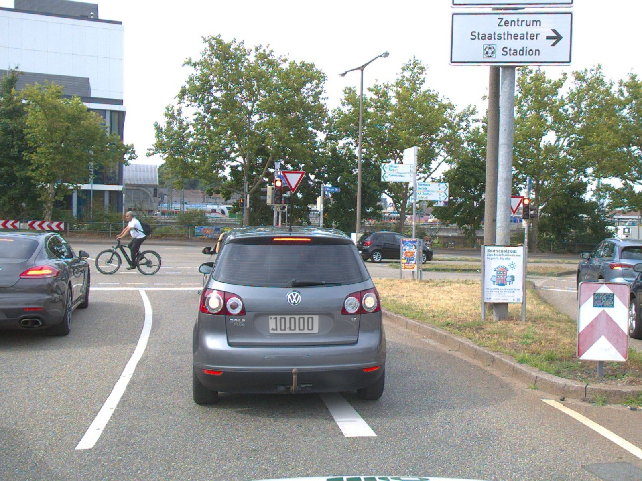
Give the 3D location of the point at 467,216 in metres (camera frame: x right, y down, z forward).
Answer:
(11.74, -1.86, 51.50)

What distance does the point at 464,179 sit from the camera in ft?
162

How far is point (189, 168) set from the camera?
43.0 meters

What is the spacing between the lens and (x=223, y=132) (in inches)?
1665

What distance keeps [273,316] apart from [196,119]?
38.4m

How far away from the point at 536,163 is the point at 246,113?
22.5 metres

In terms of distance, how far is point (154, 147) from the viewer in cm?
4263

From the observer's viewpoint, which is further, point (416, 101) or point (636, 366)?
point (416, 101)

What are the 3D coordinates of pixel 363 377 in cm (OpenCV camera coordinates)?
(35, 108, 534)

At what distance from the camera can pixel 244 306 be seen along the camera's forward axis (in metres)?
5.39

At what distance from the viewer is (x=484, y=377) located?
6947 mm

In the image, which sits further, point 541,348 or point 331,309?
point 541,348

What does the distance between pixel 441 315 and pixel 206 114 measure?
3461cm

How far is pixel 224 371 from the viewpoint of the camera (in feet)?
17.4

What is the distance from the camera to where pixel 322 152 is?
4641 centimetres

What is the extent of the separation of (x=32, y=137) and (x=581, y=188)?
4196 cm

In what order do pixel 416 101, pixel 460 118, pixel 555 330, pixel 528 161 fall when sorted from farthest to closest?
pixel 528 161 > pixel 460 118 > pixel 416 101 > pixel 555 330

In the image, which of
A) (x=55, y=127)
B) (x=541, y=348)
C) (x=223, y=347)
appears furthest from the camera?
(x=55, y=127)

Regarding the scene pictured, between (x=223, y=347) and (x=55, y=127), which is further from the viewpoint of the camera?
(x=55, y=127)

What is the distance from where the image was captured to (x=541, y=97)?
49944 millimetres

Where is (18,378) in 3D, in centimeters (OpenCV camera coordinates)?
(-316, 137, 690)

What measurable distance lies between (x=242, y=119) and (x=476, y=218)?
2217 centimetres

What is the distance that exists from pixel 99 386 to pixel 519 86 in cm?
743
